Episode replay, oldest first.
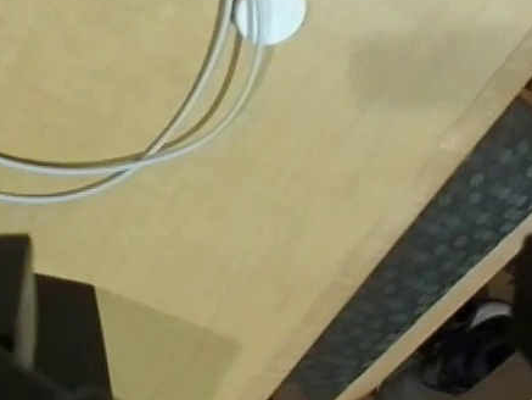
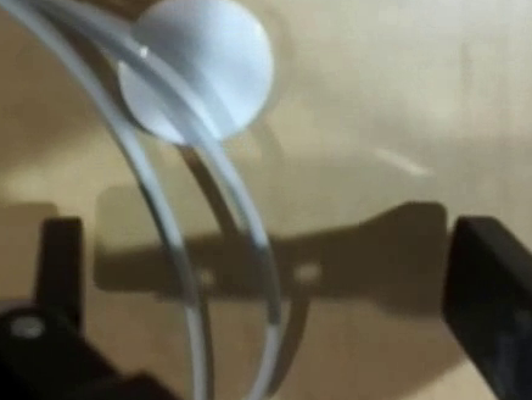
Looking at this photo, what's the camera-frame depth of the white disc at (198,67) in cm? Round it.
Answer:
16 centimeters
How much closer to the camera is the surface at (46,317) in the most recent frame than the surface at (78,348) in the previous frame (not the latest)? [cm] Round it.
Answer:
27 centimeters
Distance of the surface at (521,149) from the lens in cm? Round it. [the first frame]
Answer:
86 centimeters
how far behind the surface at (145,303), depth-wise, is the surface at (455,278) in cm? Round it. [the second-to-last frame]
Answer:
51 centimeters
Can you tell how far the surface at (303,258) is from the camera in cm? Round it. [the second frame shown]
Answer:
18 centimeters
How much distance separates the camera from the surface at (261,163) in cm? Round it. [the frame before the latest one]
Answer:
41 centimeters
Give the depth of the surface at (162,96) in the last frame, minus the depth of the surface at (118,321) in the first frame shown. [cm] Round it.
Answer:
-28 centimeters
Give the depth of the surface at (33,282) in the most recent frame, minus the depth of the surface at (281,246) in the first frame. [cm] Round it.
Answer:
-27 centimeters
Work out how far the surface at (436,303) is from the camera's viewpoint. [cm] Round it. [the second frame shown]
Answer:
19 centimeters
